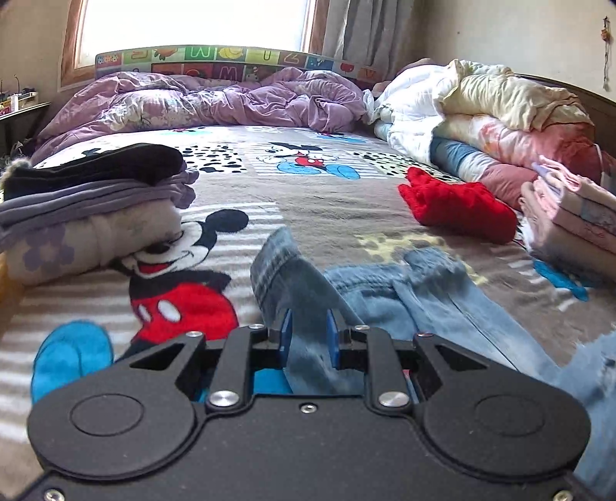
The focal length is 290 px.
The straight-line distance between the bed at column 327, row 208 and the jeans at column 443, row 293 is twenty-two centimetres.
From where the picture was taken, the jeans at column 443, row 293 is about twenty-seven centimetres away.
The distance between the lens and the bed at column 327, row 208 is forty-three centimetres.
